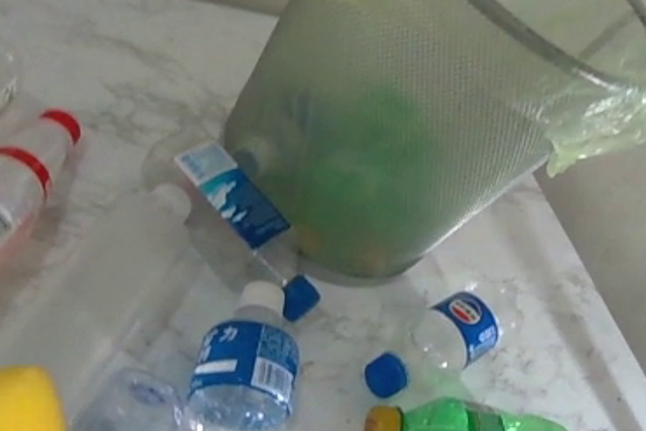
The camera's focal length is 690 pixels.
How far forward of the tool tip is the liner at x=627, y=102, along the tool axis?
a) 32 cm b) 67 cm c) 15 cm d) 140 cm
a)

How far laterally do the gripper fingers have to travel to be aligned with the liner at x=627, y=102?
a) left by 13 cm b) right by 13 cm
b)

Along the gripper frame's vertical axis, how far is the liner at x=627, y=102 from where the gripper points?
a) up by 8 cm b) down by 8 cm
b)

